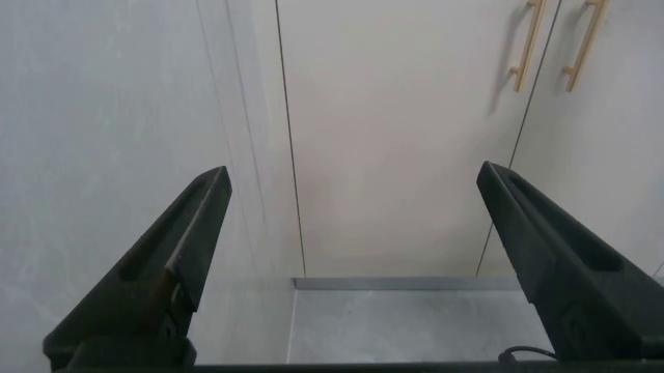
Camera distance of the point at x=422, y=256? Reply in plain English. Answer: About 85.7 cm from the camera.
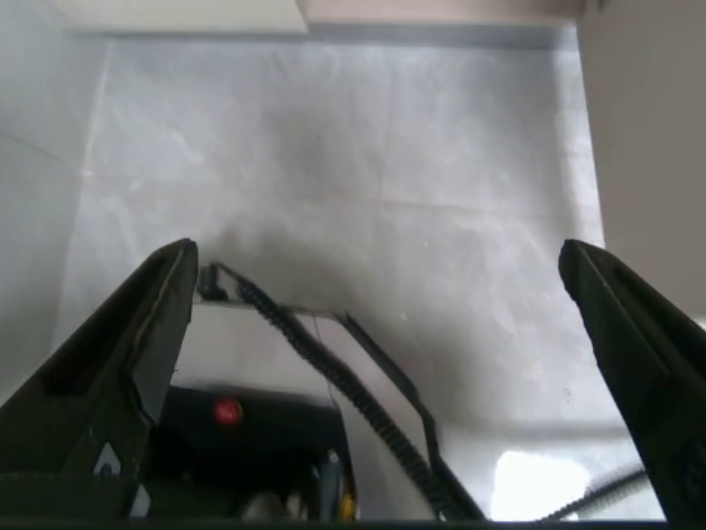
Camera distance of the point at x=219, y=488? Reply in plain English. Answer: About 54.9 cm from the camera.
